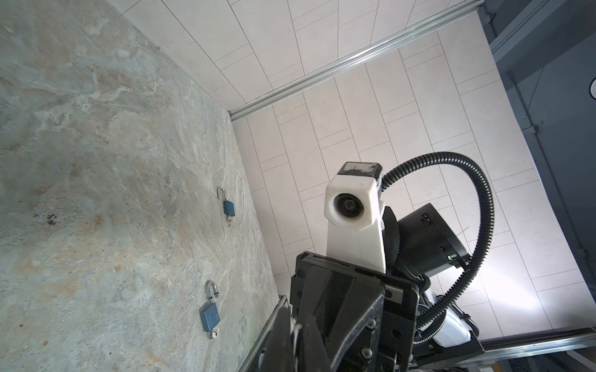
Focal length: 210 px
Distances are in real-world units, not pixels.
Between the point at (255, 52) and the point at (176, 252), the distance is 59 centimetres.
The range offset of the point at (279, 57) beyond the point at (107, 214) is 41 centimetres.
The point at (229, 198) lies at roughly 62 centimetres from the camera.
